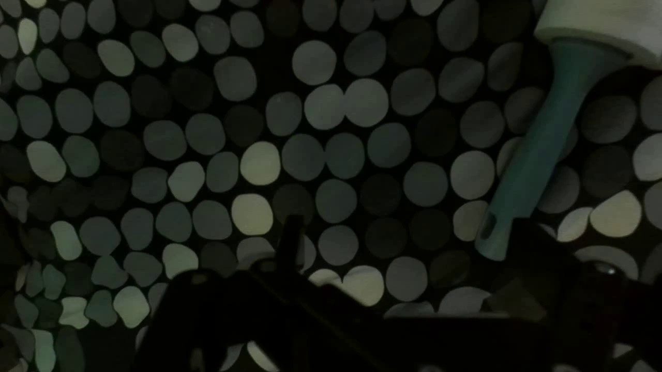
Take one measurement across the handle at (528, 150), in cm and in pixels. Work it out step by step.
Real size ≈ 12.3 cm
Endpoints: (479, 230), (595, 43)
Apparent size = √((595 − 479)² + (230 − 43)²) = 220 px
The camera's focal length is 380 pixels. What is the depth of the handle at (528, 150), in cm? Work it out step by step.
Depth = focal length × real size / apparent size = 380 × 12.3 / 220 = 21.2 cm
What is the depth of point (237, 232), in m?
0.266
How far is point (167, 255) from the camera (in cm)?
27.4
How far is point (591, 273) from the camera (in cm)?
11.2
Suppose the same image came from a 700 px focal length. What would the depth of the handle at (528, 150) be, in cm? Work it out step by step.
Depth = focal length × real size / apparent size = 700 × 12.3 / 220 = 39.1 cm
